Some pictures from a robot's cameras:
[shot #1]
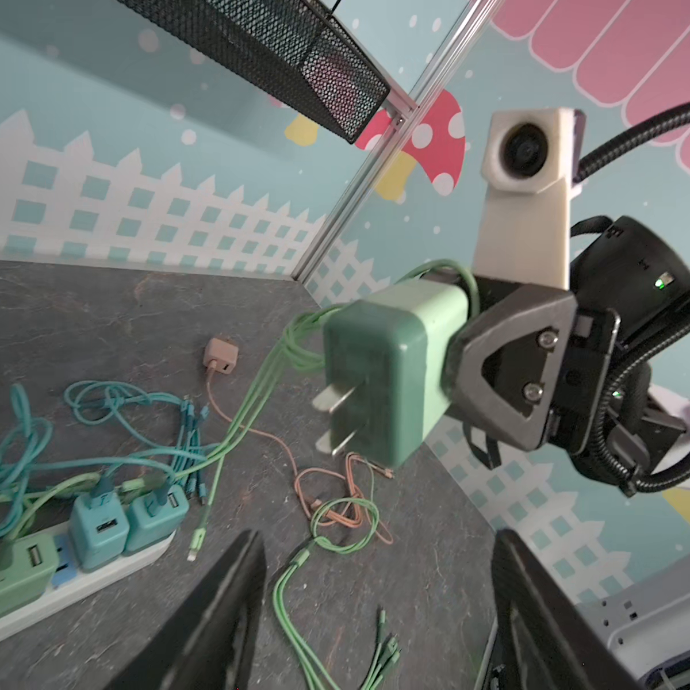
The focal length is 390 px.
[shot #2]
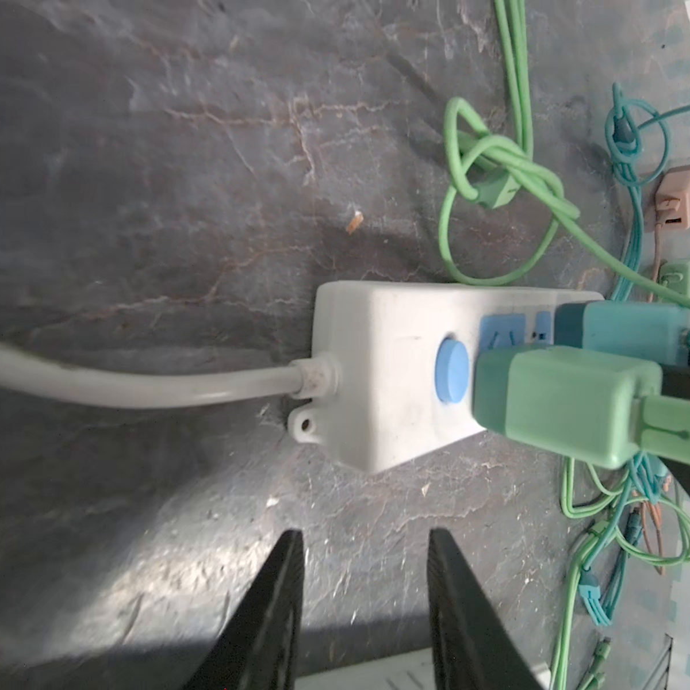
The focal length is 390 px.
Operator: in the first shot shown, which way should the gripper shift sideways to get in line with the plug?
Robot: Left.
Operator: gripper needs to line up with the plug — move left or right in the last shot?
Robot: Right.
